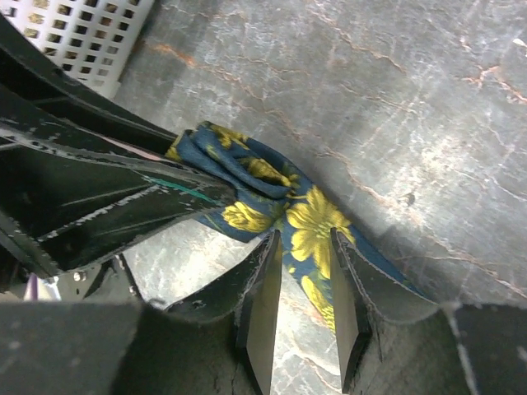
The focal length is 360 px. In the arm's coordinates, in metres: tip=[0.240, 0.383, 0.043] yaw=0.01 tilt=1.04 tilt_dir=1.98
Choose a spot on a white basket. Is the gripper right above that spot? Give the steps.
White basket: pixel (83, 30)
Where the gripper would land: (345, 233)
Error right in the image ≈ -0.175 m
Error up in the image ≈ 0.134 m
Image right, in the arm's axes = (cos(yaw), sin(yaw)) = (cos(0.01), sin(0.01)) = (1.000, 0.010)
Image up, in the arm's axes = (-sin(yaw), cos(yaw)) = (-0.010, 1.000)
Move = error right × image right + error up × image up = -0.175 × (1.000, 0.010) + 0.134 × (-0.010, 1.000) = (-0.176, 0.132) m
Goal = tip + move = (0.240, 0.383) + (-0.176, 0.132) = (0.064, 0.515) m
Distance to move = √((-0.176)² + 0.132²) = 0.220 m
Lined up (within 0.02 m)? 0.220 ≥ 0.02, so no
